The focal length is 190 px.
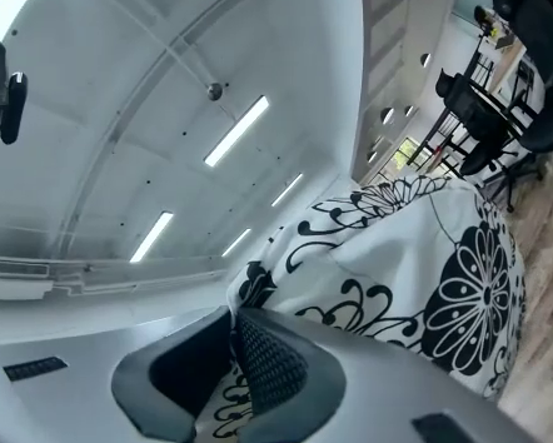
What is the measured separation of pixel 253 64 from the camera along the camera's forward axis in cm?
241.8

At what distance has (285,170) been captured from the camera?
593.0cm

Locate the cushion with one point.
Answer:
(426, 262)

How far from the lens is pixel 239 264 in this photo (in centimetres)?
623.6

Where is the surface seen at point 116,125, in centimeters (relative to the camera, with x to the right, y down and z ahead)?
(-172.5, -107.4, 146.7)

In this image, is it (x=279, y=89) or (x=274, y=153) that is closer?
(x=279, y=89)

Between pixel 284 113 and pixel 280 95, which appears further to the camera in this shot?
pixel 284 113

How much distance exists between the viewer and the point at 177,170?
292.2 centimetres

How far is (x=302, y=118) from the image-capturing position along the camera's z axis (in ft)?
14.811

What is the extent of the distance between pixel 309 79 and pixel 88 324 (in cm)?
585.2

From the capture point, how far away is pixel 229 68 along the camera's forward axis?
220.5 cm

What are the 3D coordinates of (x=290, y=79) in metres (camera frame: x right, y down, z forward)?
(0.394, -2.790, 3.228)

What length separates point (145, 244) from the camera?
2.456 meters

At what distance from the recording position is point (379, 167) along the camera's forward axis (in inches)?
260.26

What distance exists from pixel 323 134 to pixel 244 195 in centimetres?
270.1

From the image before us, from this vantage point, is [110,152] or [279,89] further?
[279,89]

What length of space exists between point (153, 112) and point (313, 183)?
4.970 m

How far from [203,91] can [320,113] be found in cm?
261.9
